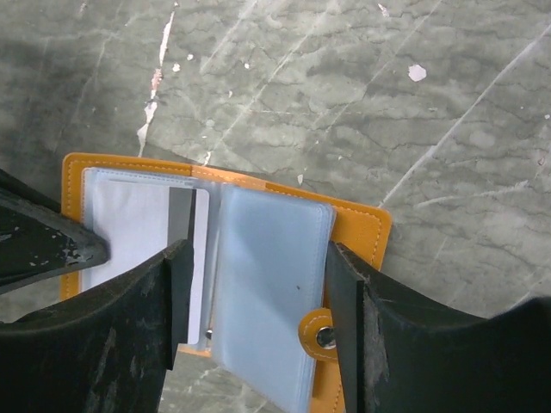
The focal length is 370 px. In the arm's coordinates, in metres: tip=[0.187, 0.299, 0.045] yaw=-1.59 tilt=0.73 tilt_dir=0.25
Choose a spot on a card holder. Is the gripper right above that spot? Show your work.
Card holder: pixel (275, 225)
Going straight down, the gripper lands at: (269, 239)
Error right in the image ~ 0.002 m
Error up in the image ~ 0.007 m
Image right, in the arm's axes = (cos(yaw), sin(yaw)) = (cos(-1.59), sin(-1.59)) = (-0.019, -1.000)
Image up, in the arm's axes = (-sin(yaw), cos(yaw)) = (1.000, -0.019)
Move = error right * image right + error up * image up = 0.002 * (-0.019, -1.000) + 0.007 * (1.000, -0.019) = (0.007, -0.002) m
Goal = tip + move = (0.187, 0.299) + (0.007, -0.002) = (0.194, 0.297) m
Length of the move = sqrt(0.007**2 + (-0.002)**2) = 0.007 m
Lined up (within 0.02 m)? 0.007 < 0.02, so yes
